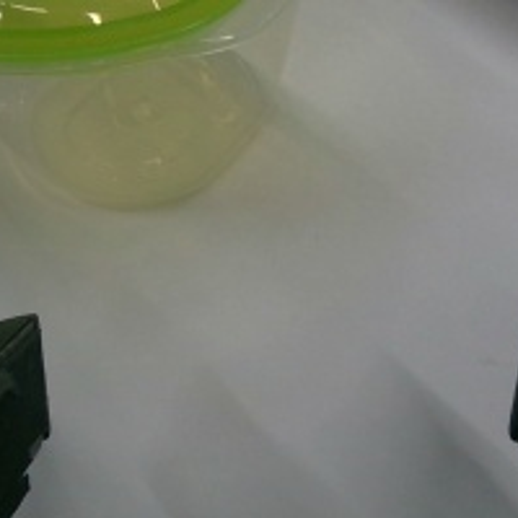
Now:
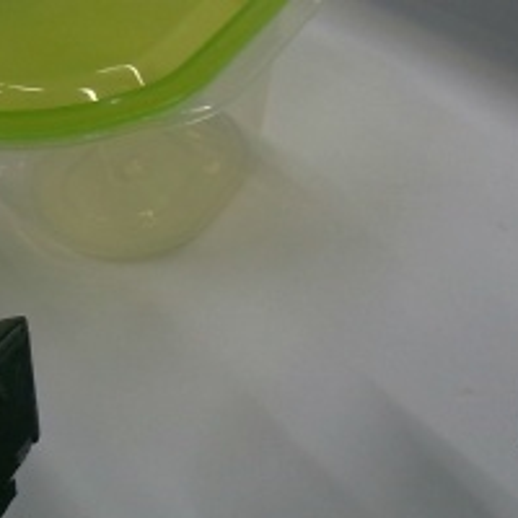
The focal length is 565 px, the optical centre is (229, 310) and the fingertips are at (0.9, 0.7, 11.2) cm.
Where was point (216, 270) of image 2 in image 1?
[228, 225]
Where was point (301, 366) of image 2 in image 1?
[317, 333]
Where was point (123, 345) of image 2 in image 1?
[128, 304]
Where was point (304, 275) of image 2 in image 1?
[321, 235]
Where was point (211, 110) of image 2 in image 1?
[233, 40]
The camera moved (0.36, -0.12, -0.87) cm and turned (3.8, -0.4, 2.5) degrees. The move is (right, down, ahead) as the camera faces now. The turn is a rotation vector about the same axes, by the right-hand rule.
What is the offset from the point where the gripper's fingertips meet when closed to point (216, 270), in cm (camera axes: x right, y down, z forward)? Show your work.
In image 1: (228, 225)
Lens distortion: small
Without the rotation = (228, 225) rotated by (-3.8, 0.4, -2.5) degrees = (229, 263)
Shift in x = 229 - 216 = 13 px
Pixels from centre = 229 - 229 = 0 px
Depth = (focal length * move right - pixels from centre * move ahead) / shift = (565 * 0.36 - 0 * (-0.87)) / 13 = (203.4 - 0) / 13 = 203.4 / 13 = 15.6 cm
Right of the camera = (x - centre x) * depth / focal length = (216 - 229) * 15.6 / 565 = -0.4 cm
Down from the camera = (y - centre y) * depth / focal length = (270 - 310) * 15.6 / 565 = -1.1 cm
Offset = (right, down, depth) - fingertips = (-0.4, -1.1, 15.6) - (0.9, 0.7, 11.2) = (-1.3, -1.8, 4.4) cm
Is that point where the fingertips would close? no
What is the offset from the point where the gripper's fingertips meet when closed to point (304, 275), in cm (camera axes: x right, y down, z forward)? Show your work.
In image 1: (321, 235)
Lens distortion: small
Without the rotation = (321, 235) rotated by (-3.8, 0.4, -2.5) degrees = (322, 269)
Shift in x = 322 - 304 = 18 px
Pixels from centre = 322 - 229 = 93 px
Depth = (focal length * move right - pixels from centre * move ahead) / shift = (565 * 0.36 - 93 * (-0.87)) / 18 = (203.4 - (-80.91)) / 18 = 284.31 / 18 = 15.8 cm
Right of the camera = (x - centre x) * depth / focal length = (304 - 229) * 15.8 / 565 = 2.1 cm
Down from the camera = (y - centre y) * depth / focal length = (275 - 310) * 15.8 / 565 = -1.0 cm
Offset = (right, down, depth) - fingertips = (2.1, -1.0, 15.8) - (0.9, 0.7, 11.2) = (1.2, -1.7, 4.6) cm
Is that point where the fingertips would close? no
